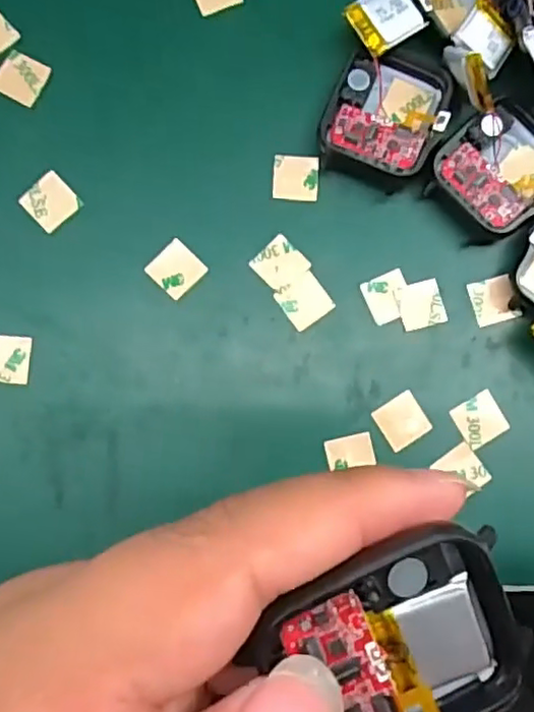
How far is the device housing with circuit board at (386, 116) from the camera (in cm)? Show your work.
Edge pixels: (327, 105), (443, 135)
True size ≈ 4.0 cm
Size in the image = √((443 − 327)² + (135 − 105)²) = 120 px
Focal length ≈ 660 px
Distance = focal length × true size ÷ size in the image = 660 × 4.0 ÷ 120 = 22.0 cm
